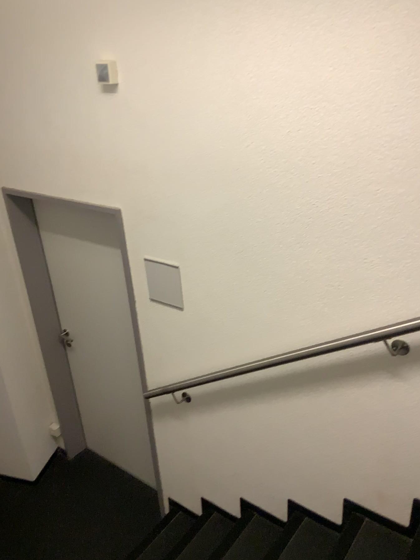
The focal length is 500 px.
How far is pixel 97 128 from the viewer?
217 cm

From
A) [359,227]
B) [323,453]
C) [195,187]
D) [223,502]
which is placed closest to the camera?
[359,227]

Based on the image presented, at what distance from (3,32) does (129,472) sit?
2.76 metres

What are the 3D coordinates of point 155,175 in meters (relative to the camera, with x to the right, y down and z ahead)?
(-0.23, -0.44, 2.06)

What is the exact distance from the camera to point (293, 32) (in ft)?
4.90

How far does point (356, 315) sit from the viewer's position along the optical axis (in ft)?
5.73

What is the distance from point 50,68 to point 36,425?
235cm

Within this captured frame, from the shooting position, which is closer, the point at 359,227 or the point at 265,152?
the point at 359,227

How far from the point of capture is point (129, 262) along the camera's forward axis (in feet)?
7.81

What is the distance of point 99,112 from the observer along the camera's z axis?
2121 millimetres

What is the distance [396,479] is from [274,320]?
75 centimetres

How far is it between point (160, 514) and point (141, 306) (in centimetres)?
144

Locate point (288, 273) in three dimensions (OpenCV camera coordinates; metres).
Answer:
(0.29, -0.02, 1.85)

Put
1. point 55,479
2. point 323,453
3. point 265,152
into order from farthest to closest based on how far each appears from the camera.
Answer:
point 55,479 > point 323,453 > point 265,152

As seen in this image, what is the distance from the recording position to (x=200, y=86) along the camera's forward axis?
1764 millimetres

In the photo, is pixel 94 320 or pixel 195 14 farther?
pixel 94 320

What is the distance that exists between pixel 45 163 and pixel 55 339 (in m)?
1.27

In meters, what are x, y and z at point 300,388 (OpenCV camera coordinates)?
(0.37, 0.44, 2.04)

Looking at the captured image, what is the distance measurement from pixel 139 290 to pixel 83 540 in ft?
5.53

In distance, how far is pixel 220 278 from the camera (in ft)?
6.76

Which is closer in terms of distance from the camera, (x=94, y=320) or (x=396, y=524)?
(x=396, y=524)

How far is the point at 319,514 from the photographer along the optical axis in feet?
7.36

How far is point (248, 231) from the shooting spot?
188 centimetres
